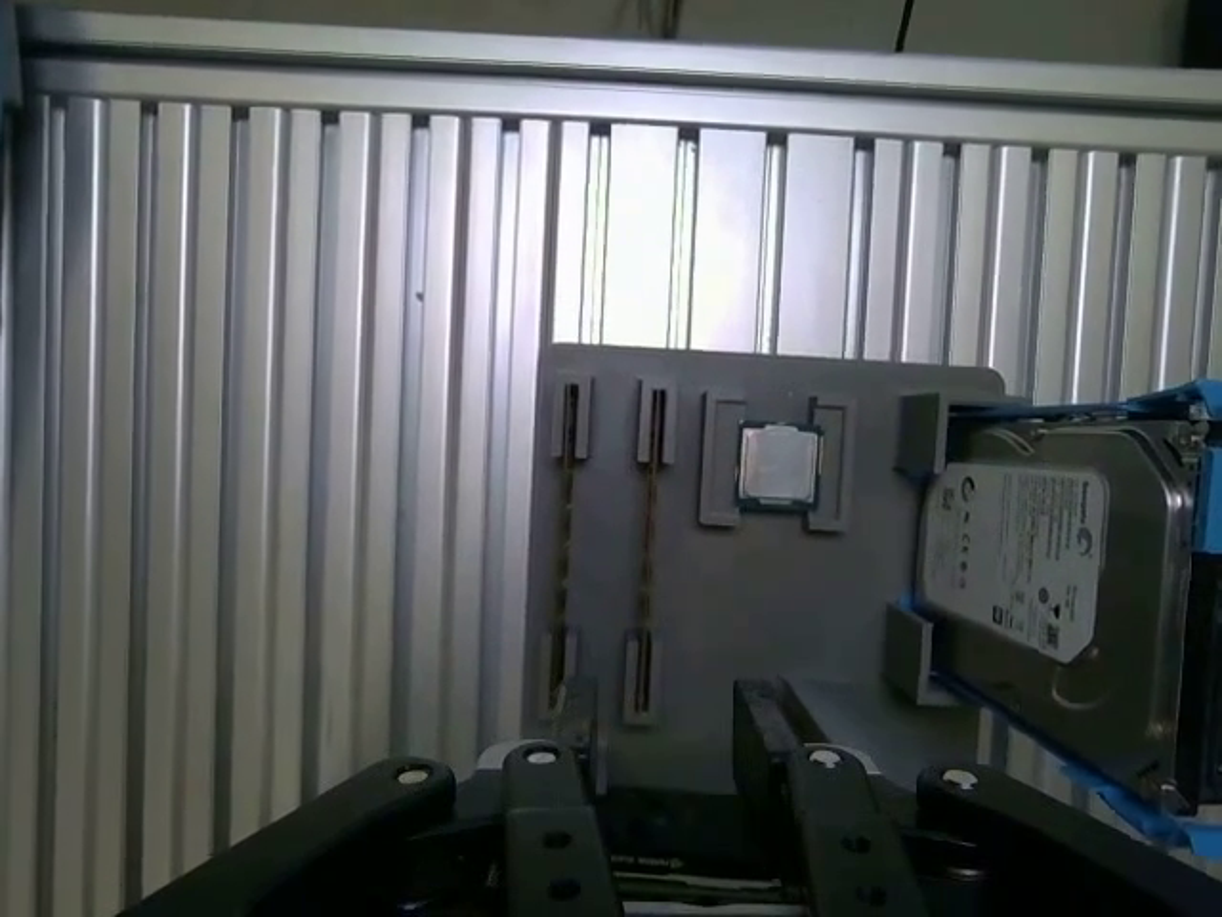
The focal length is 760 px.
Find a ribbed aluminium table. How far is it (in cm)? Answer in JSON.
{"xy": [289, 478], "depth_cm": 33.8}
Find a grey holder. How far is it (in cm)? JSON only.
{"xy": [764, 614], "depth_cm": 33.5}
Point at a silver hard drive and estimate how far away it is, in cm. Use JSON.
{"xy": [1043, 553], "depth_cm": 24.1}
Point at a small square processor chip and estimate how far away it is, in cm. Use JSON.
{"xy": [774, 467], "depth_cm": 32.1}
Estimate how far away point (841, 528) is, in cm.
32.4
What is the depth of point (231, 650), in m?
0.342
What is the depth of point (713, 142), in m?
0.333
